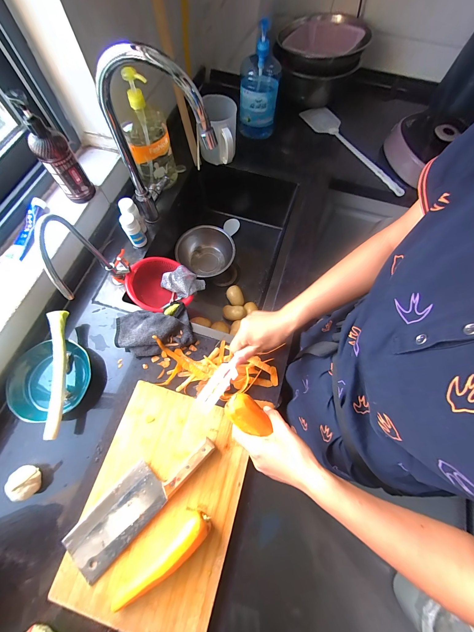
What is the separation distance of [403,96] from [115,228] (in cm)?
127.2

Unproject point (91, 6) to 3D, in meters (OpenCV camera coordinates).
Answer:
(-0.365, -0.775, 0.610)

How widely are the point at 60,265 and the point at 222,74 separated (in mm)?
973

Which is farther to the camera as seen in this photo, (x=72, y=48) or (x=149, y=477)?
(x=72, y=48)

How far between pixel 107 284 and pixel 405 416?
67.2 centimetres

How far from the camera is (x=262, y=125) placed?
80.9 centimetres

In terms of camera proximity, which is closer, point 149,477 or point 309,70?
point 149,477

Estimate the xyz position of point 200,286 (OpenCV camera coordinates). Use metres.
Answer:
(-0.104, -0.084, 0.693)

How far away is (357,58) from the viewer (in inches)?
31.17

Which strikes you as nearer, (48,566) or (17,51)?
(48,566)

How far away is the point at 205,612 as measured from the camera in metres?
0.406

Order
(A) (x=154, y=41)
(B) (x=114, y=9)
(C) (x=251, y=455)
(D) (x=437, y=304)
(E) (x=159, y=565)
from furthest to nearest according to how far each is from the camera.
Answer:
(A) (x=154, y=41) > (B) (x=114, y=9) > (E) (x=159, y=565) > (C) (x=251, y=455) > (D) (x=437, y=304)

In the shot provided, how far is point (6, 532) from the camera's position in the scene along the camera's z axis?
0.461 m

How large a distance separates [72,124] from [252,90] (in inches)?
20.52

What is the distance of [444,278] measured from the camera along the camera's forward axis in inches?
8.61

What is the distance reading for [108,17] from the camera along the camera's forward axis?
25.65 inches

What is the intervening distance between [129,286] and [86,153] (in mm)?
412

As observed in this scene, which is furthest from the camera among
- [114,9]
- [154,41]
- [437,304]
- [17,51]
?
[154,41]

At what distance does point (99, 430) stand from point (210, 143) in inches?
25.04

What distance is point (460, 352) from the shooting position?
7.60 inches

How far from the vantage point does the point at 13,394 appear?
51.4cm

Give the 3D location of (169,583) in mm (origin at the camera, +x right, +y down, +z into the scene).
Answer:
(-117, 465, 424)

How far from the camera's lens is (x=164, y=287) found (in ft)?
2.271
